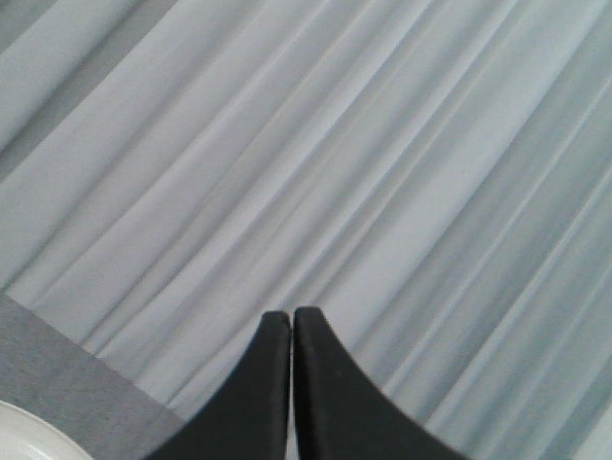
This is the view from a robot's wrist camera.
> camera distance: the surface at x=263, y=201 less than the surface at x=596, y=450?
Yes
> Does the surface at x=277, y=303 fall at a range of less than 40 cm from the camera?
No
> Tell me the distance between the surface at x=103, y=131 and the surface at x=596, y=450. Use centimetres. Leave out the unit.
113.0
